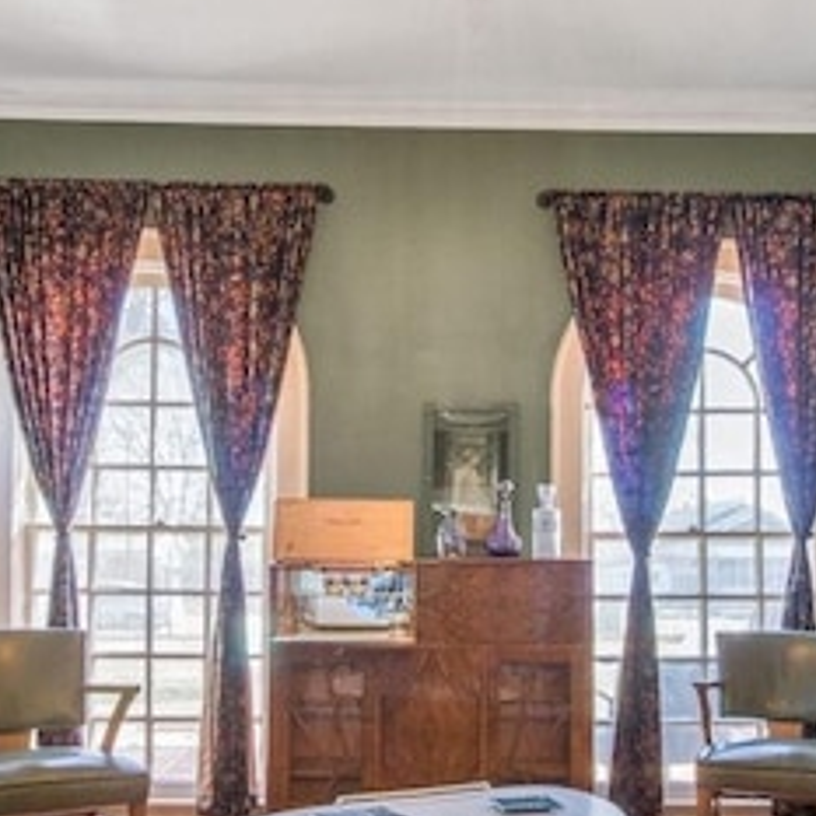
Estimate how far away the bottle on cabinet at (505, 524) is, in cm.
425.4
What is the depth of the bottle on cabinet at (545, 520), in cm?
435.9
